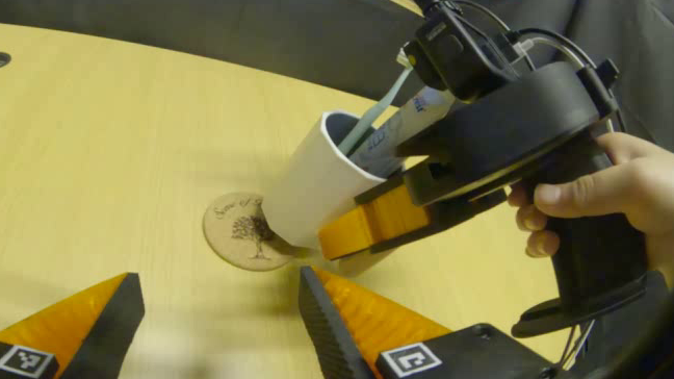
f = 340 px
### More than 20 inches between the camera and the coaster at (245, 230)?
No

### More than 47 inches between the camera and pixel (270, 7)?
No

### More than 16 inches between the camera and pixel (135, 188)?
No

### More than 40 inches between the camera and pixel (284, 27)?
No

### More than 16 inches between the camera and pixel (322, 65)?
Yes

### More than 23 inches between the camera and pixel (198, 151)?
No

